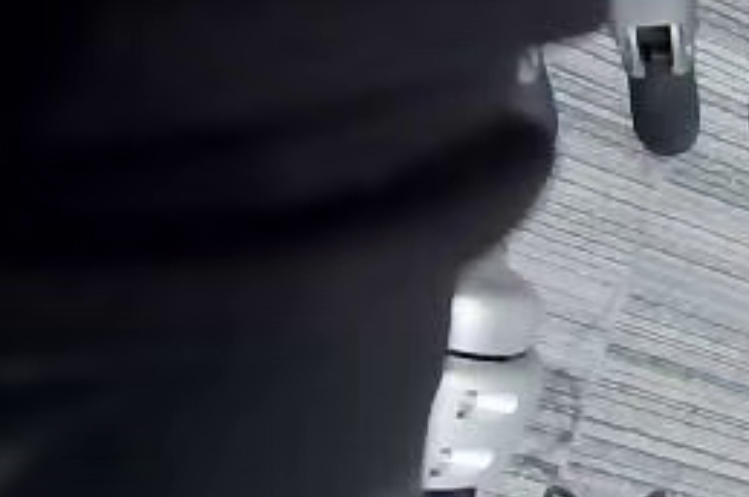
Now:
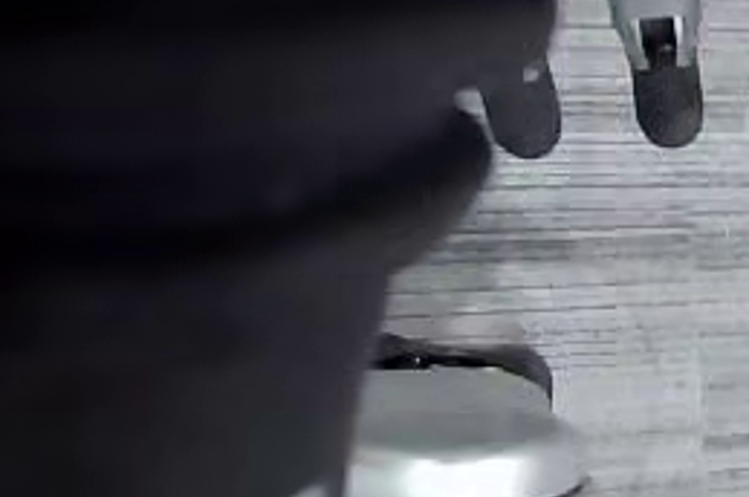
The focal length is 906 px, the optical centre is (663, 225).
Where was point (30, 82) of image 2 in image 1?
on the gripper
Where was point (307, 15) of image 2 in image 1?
on the gripper
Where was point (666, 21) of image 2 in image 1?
on the gripper
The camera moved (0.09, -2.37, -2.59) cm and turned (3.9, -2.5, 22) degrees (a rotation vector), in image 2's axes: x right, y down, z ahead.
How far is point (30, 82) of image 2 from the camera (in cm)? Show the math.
Match in image 1: it moves with the camera, so can't triangulate
Depth ≈ 6.1 cm
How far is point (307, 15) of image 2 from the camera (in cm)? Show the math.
Match in image 1: it moves with the camera, so can't triangulate
Depth ≈ 6.0 cm
